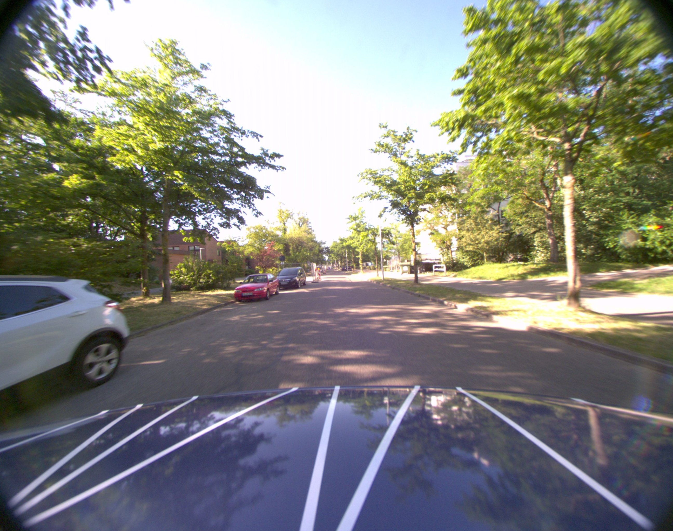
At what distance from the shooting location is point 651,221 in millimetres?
12053

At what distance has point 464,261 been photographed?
2551 centimetres

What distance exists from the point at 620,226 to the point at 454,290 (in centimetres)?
996

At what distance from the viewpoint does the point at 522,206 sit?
67.0 feet

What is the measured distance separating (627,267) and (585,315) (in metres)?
12.3

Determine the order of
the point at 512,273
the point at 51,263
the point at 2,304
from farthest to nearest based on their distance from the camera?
the point at 512,273, the point at 51,263, the point at 2,304

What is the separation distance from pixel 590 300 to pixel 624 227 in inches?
359

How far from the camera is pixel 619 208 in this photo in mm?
14451

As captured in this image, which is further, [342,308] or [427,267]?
[427,267]

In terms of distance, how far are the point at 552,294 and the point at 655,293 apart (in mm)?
2585

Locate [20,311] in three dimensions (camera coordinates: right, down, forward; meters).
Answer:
(-3.75, 0.50, 2.79)

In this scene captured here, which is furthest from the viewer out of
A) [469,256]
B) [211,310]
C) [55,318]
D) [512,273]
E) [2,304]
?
[469,256]

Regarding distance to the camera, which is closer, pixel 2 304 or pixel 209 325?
pixel 2 304

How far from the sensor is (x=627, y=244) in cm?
1295

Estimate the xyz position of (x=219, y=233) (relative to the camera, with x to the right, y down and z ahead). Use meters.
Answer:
(-8.03, -2.34, 16.07)

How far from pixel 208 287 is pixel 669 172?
33.1 m

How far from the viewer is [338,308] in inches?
370

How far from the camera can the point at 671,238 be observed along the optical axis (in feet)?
38.8

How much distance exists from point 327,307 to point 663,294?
11.3 meters

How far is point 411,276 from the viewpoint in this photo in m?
24.9

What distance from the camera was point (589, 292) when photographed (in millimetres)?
9461

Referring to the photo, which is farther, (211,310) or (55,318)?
(211,310)

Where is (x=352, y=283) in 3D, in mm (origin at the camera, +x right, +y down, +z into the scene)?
(1396, 1418, 22366)
